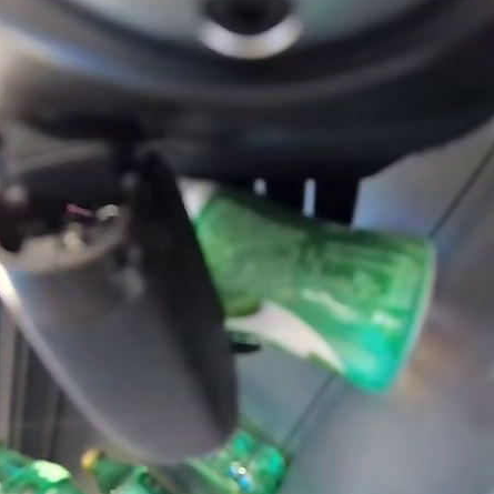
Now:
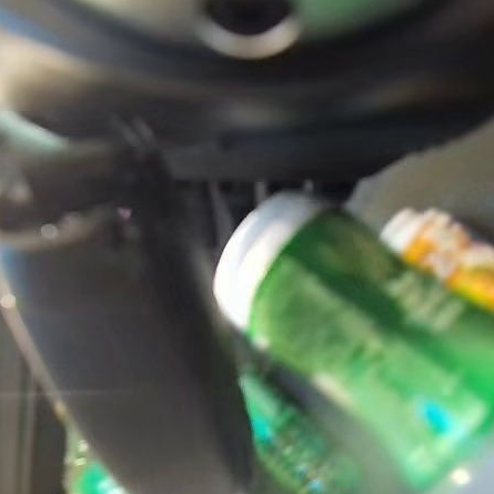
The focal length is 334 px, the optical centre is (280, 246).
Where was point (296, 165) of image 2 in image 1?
on the gripper
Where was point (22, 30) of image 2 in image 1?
on the gripper
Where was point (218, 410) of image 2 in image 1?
on the gripper
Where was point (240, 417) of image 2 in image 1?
on the gripper
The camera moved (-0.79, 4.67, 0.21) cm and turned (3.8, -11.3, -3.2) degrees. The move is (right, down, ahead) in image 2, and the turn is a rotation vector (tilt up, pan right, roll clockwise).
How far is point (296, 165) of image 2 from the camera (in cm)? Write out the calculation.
In image 1: it moves with the camera, so can't triangulate
Depth ~ 6.2 cm
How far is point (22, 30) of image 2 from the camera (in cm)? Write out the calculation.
In image 1: it moves with the camera, so can't triangulate
Depth ~ 4.1 cm
